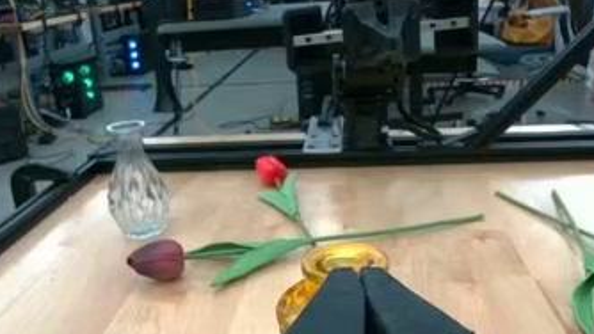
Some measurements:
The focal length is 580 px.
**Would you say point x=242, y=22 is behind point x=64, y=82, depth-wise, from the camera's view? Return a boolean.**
false

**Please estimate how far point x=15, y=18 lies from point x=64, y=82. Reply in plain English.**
Around 70.2 cm.

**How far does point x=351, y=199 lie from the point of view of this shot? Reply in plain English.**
Maybe 64.6 cm.

